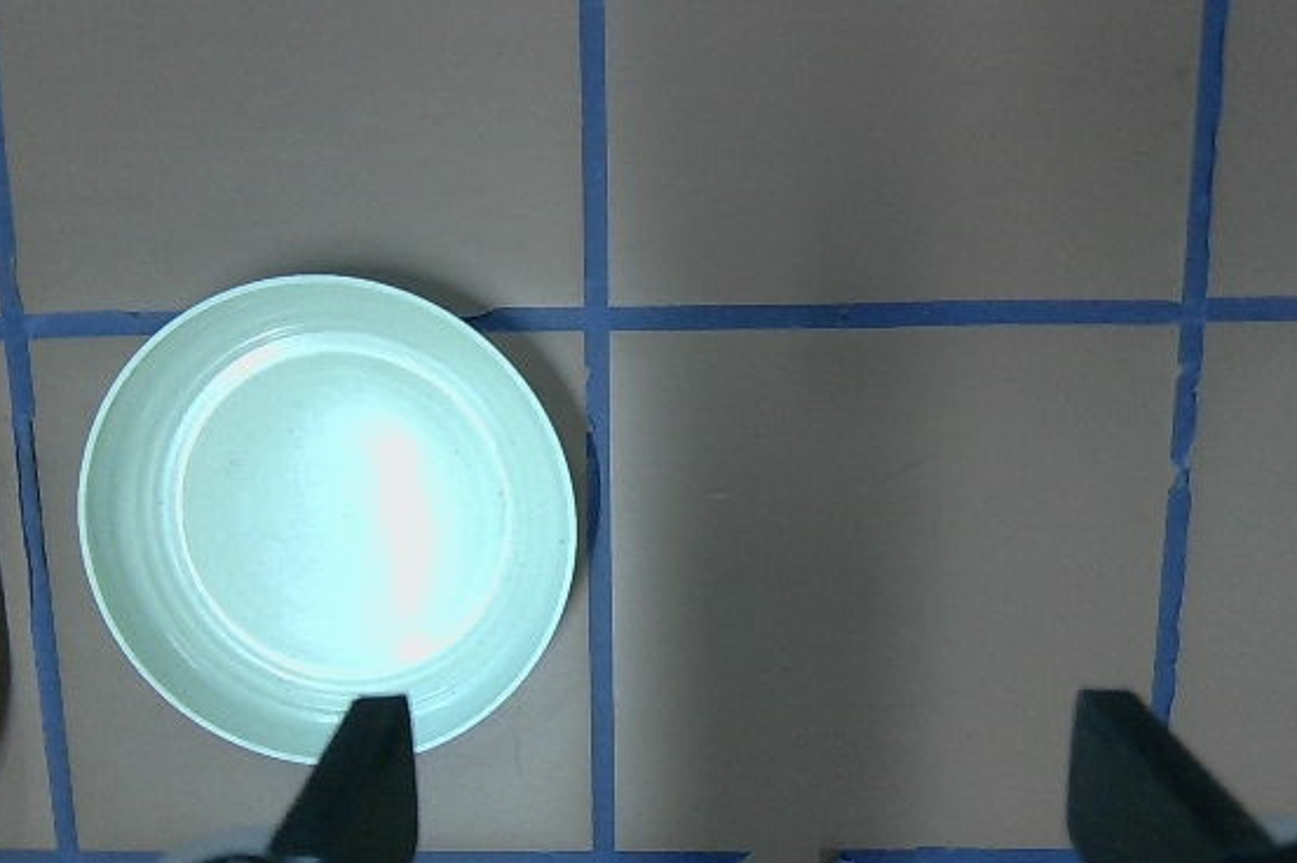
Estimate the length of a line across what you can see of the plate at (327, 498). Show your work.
Actual span ≈ 19.5 cm
Edge pixels: (81, 541), (570, 490)
Apparent span = sqrt((570 - 81)^2 + (541 - 490)^2) = 492 px
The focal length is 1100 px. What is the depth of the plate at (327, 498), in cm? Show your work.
Distance from the camera = focal length * actual span / apparent span = 1100 * 19.5 / 492 = 43.6 cm
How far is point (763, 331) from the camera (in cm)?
43.9
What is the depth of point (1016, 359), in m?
0.439
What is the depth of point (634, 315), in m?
0.439
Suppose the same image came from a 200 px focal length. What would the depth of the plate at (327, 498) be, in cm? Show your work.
Distance from the camera = focal length * actual span / apparent span = 200 * 19.5 / 492 = 7.9 cm
